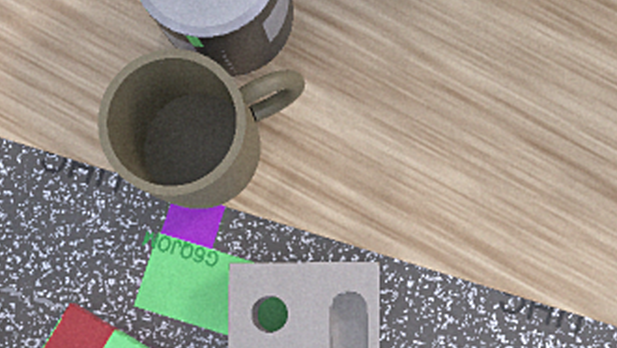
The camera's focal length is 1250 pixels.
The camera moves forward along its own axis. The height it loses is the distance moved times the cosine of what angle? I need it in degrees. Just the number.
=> 8
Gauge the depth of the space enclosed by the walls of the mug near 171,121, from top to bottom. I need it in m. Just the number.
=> 0.091
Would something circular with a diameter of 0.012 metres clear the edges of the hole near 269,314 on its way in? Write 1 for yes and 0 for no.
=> 1
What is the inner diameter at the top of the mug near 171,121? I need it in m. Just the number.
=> 0.065
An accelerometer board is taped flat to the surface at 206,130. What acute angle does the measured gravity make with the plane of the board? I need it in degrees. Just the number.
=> 90
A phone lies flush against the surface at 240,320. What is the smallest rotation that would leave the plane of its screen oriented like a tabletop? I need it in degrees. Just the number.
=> 1
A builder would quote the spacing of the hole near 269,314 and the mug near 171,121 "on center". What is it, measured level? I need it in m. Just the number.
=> 0.105
